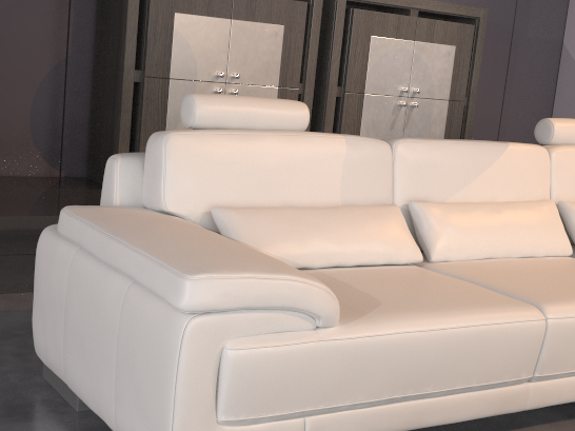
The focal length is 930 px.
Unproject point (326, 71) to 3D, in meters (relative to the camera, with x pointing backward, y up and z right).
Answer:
(-4.93, 0.76, 0.21)

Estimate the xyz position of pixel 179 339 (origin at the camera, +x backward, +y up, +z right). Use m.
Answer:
(-1.92, -0.26, -0.22)

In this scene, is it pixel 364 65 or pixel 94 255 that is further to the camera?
pixel 364 65

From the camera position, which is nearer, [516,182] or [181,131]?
[181,131]

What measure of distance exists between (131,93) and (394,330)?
8.14 ft

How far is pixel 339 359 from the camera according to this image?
2.12m

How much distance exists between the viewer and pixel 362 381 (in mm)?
2182

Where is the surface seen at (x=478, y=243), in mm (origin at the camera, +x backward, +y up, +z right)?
(-3027, -92, 616)

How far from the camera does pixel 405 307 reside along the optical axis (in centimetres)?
232

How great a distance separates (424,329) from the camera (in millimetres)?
2252

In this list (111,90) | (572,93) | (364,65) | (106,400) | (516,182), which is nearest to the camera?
(106,400)

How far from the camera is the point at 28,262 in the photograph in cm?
357

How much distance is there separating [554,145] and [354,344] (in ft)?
5.51

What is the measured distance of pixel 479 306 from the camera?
7.93 feet

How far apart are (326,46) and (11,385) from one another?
9.40ft

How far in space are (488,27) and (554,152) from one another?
9.05 ft

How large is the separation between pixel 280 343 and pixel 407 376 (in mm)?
398

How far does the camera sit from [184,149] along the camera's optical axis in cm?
259

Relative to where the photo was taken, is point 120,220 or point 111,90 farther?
point 111,90

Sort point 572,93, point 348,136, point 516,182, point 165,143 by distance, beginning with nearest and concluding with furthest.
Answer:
point 165,143 → point 348,136 → point 516,182 → point 572,93

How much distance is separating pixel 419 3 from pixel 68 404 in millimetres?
3377

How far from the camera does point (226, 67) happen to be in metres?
4.55

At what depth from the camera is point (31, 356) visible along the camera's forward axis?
2.87 meters
